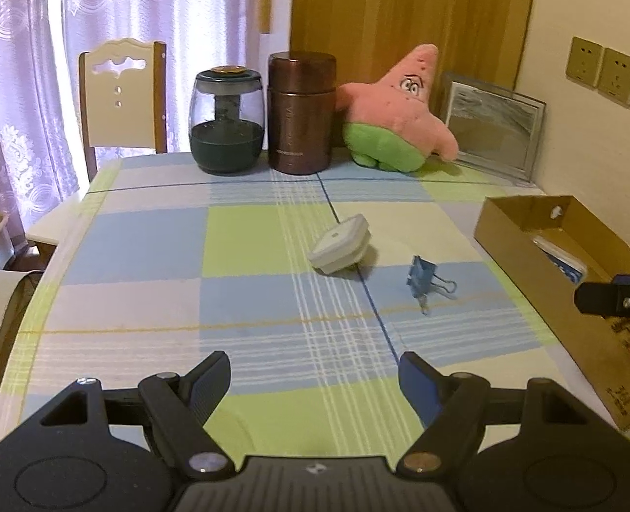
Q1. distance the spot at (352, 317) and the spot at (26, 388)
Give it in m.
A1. 0.328m

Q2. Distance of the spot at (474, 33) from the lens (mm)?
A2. 578mm

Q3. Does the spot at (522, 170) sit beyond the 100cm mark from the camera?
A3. No

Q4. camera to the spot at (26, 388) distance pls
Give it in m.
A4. 0.239m

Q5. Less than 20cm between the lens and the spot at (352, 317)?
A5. No

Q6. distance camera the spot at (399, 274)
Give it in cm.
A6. 41.1cm

